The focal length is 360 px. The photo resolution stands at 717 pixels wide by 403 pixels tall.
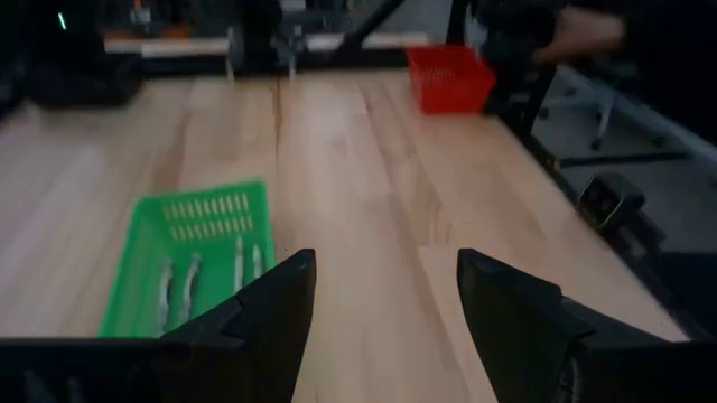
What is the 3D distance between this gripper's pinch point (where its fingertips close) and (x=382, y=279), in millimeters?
223

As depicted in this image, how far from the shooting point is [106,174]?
43.0 cm

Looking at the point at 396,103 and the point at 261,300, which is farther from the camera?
the point at 396,103

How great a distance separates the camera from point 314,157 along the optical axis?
467 millimetres

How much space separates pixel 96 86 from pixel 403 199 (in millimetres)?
472

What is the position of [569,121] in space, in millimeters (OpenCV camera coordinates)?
(1269, -507, 2188)

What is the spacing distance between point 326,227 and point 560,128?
7.178 feet

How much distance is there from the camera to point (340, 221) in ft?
1.253

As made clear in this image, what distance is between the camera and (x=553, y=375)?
2.53 inches

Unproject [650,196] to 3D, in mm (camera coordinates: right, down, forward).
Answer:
(1368, -40, 1696)

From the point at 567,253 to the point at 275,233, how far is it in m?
0.292

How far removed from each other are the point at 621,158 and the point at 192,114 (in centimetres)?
214.2

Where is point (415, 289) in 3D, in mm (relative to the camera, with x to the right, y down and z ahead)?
(48, 75, 321)

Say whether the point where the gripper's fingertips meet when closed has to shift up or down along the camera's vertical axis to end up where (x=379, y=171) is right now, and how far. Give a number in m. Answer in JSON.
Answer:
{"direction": "up", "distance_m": 0.060}

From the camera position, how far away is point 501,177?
1.466ft

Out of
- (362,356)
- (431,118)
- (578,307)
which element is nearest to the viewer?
(578,307)

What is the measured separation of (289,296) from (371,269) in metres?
0.264

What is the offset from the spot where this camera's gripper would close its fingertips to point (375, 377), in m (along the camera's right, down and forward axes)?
(0.001, 0.107, 0.154)

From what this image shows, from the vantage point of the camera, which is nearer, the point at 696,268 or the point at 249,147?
the point at 696,268

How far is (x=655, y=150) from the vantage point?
78.26 inches

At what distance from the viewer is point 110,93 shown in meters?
0.526

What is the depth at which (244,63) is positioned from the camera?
2.064 ft

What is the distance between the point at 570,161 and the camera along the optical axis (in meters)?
1.875

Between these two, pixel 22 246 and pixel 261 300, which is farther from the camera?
pixel 22 246

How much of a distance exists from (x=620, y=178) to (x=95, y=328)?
0.497 metres

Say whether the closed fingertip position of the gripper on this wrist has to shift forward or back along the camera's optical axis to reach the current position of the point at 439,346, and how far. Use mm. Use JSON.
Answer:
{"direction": "forward", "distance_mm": 172}

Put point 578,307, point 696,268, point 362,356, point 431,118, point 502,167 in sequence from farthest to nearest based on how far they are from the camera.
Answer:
point 431,118 > point 502,167 > point 696,268 > point 362,356 > point 578,307
